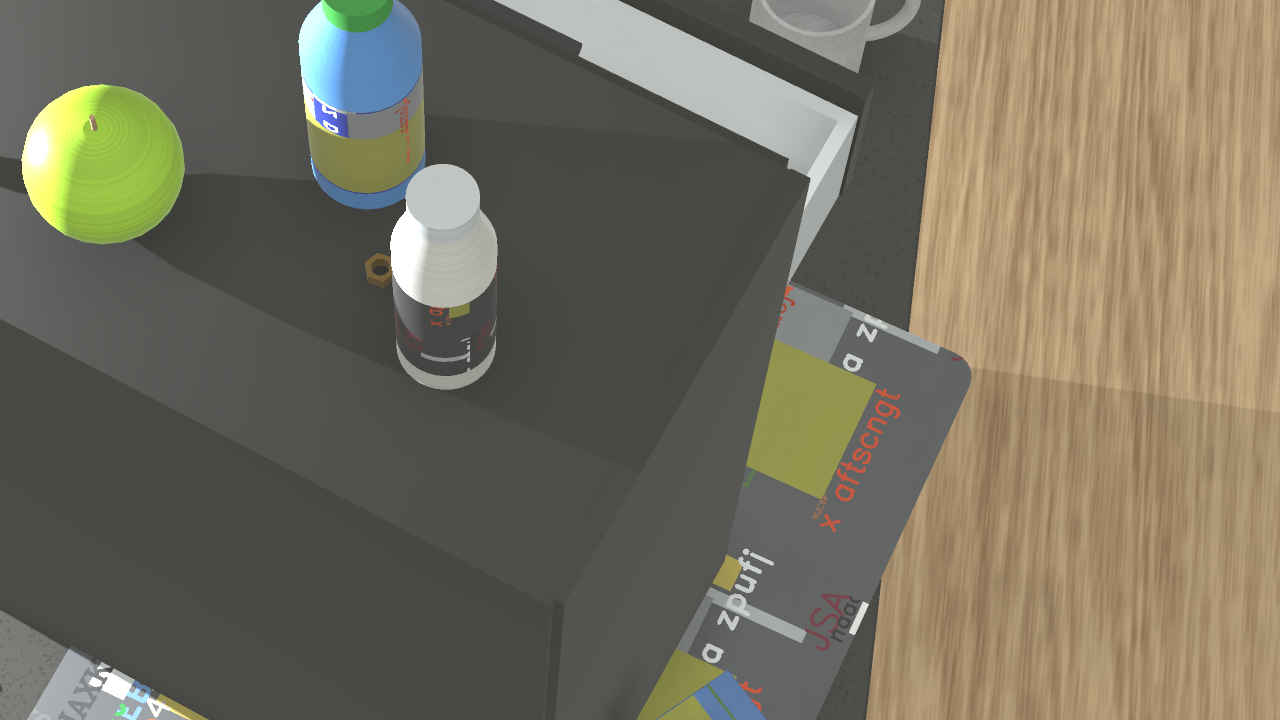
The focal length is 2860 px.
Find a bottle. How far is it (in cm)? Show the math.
Pixel: (444, 280)
Opposite edges: (392, 277), (496, 277)
Apparent size = 496 − 392 = 104 px
Real size ≈ 4.3 cm
Distance from the camera = focal length × real size ÷ apparent size = 2860 × 4.3 ÷ 104 = 118.2 cm
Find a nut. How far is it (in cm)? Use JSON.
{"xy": [375, 262], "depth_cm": 129.5}
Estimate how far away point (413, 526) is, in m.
1.248
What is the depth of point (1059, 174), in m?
2.648
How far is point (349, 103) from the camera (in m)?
1.222
